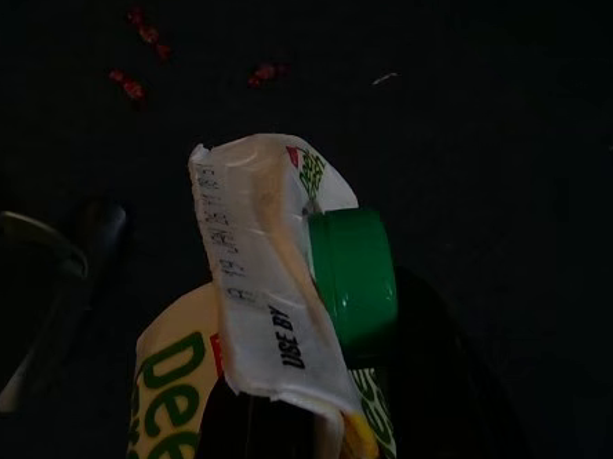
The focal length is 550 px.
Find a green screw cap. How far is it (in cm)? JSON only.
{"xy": [351, 255], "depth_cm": 8.3}
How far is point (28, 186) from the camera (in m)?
0.604
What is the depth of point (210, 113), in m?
0.634
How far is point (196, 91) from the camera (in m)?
0.628
